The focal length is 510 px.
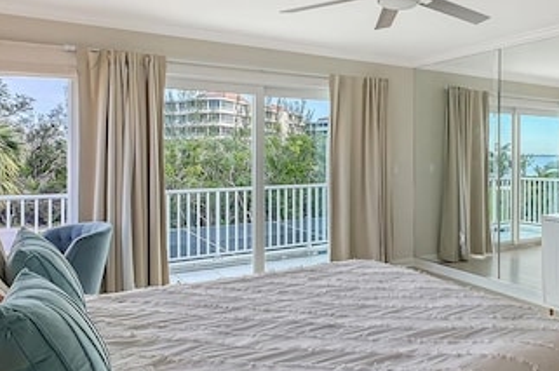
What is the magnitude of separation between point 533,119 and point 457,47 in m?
1.24

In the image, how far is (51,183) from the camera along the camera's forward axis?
15.7 feet

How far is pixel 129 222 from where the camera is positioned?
4.72 m

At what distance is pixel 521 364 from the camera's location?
1.51 meters

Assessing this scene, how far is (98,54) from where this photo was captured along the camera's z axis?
15.2ft

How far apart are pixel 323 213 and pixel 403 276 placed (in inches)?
130

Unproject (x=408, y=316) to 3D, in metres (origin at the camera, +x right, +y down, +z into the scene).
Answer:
(0.53, 0.53, 2.02)

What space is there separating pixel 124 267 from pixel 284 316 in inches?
112

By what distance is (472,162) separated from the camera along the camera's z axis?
5.14 m

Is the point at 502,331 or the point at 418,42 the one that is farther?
the point at 418,42

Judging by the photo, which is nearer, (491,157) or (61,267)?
(61,267)

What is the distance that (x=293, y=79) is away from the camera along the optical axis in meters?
5.49

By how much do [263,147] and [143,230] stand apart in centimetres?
145

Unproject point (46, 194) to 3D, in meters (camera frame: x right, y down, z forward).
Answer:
(-1.90, 0.05, 4.83)

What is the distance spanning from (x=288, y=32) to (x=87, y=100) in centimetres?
181

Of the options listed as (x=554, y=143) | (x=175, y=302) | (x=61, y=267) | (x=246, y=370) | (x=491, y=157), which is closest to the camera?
(x=246, y=370)

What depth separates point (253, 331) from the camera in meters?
2.01

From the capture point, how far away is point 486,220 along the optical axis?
16.5 ft

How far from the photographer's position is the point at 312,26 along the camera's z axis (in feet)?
14.9

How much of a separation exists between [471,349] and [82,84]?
4.00m

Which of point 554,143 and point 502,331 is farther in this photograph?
point 554,143

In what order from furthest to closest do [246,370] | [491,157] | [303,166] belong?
[303,166] → [491,157] → [246,370]

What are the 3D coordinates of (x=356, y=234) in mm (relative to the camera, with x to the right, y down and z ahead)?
(889, 548, 5704)
